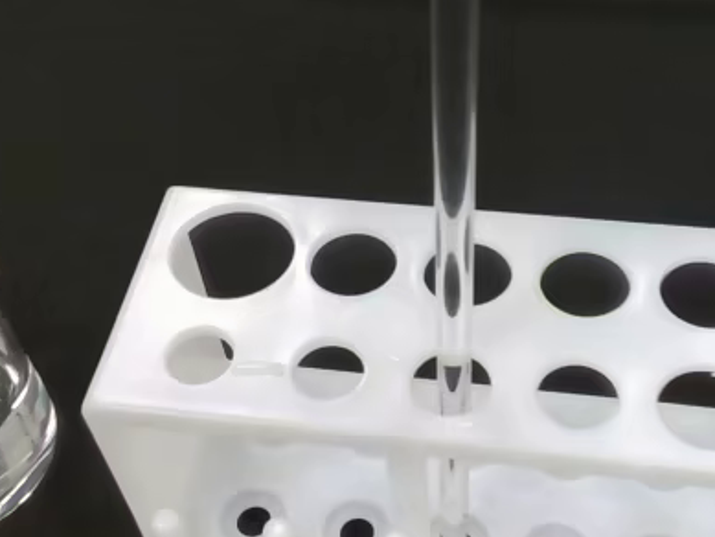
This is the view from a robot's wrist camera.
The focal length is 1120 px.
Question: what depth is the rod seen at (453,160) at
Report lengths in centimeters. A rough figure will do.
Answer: 22 centimeters.

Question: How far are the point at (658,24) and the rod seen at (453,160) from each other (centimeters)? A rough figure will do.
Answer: 28 centimeters.

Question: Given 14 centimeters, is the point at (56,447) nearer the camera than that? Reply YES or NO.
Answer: NO.

